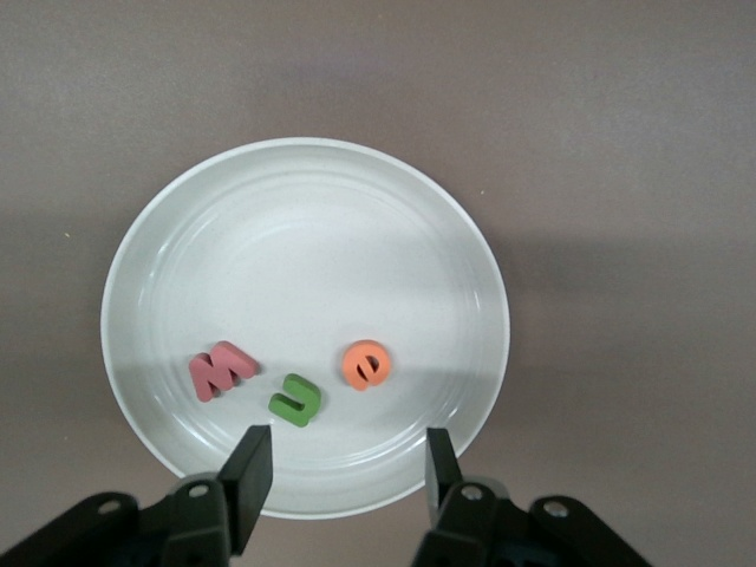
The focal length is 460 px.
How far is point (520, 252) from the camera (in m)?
0.24
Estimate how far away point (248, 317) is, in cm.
23.9
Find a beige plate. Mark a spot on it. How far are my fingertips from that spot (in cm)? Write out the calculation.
Where the fingertips would meet: pixel (350, 451), depth ≈ 16.4 cm
Beige plate: pixel (307, 261), depth ≈ 23.4 cm
Forward = object depth − fingertip depth = 23.4 − 16.4 = 7.0 cm
Right of the fingertips ≈ -2.7 cm
Down from the fingertips ≈ -7.2 cm
Total distance = √(forward² + right² + down²) = √(7.0² + (-2.7)² + (-7.2)²) = 10.4 cm
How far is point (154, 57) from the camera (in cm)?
21.3
